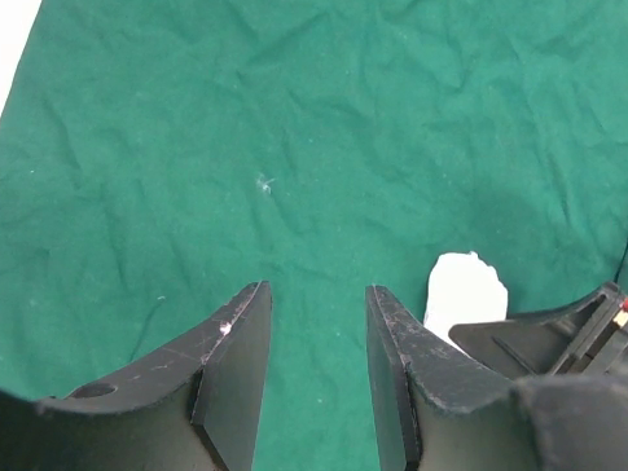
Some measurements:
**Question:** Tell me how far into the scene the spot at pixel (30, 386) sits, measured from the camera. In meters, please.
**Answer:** about 0.30m

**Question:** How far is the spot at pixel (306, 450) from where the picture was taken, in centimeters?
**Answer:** about 38cm

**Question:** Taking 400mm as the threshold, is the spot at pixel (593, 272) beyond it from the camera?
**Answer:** yes

